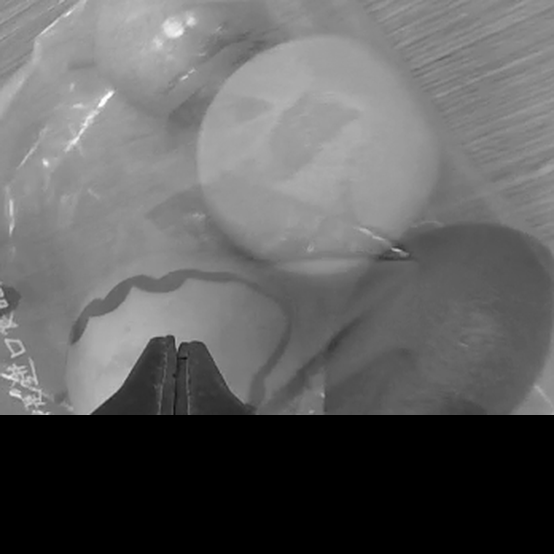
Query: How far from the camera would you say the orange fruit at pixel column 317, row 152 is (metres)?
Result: Roughly 0.194 meters.
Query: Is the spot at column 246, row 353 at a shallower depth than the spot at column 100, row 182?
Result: Yes.
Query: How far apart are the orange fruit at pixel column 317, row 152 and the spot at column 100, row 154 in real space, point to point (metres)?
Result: Roughly 0.119 meters.
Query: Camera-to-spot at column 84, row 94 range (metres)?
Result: Roughly 0.279 meters.
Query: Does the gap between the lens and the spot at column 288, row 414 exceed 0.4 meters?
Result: No.
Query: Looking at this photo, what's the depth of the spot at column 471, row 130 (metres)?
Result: Roughly 0.244 meters.
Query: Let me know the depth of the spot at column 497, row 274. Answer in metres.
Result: Roughly 0.195 meters.
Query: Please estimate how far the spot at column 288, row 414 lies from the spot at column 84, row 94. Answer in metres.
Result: Roughly 0.167 meters.
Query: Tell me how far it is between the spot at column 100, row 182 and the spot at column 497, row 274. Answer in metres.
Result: Roughly 0.163 meters.
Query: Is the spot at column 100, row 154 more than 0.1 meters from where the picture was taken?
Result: Yes.
